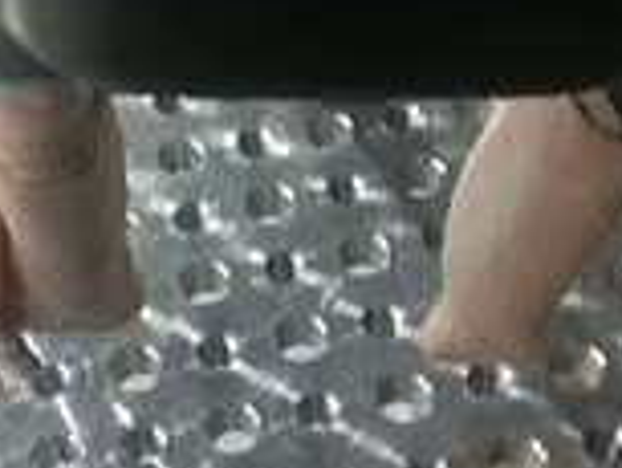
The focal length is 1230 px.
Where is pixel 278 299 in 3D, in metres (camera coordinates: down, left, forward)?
(0.011, 0.006, 0.213)

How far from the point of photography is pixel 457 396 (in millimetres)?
202

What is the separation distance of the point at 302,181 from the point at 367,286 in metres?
0.026

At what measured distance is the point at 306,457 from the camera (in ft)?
0.644

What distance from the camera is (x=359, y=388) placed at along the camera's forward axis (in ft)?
0.666

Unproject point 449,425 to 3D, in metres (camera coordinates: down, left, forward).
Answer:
(0.030, -0.022, 0.199)

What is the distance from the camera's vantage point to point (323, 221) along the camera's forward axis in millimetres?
222

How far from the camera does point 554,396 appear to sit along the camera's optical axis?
20.2 cm

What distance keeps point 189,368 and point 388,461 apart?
0.119 ft

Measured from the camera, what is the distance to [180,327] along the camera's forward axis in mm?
210

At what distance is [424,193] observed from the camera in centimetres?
22.5

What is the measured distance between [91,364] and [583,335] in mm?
82

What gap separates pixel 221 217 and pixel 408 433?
0.174 ft

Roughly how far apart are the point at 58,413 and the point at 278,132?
6.9 cm

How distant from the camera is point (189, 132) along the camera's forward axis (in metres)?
0.235

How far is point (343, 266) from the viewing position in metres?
0.217

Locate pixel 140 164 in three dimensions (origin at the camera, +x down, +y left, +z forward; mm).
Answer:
(-13, 32, 230)

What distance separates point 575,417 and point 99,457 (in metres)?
0.076
